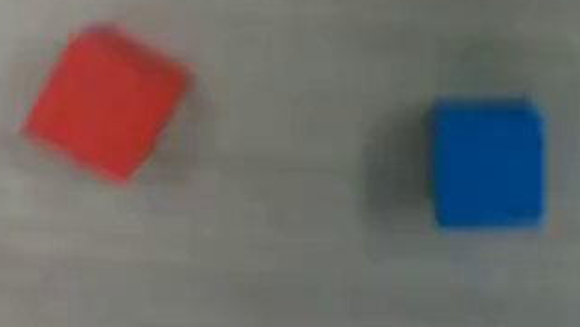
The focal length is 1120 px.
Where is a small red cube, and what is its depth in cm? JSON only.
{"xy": [105, 105], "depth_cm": 25.2}
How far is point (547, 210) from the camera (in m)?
0.291
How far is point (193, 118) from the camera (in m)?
0.280
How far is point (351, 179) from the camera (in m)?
0.285
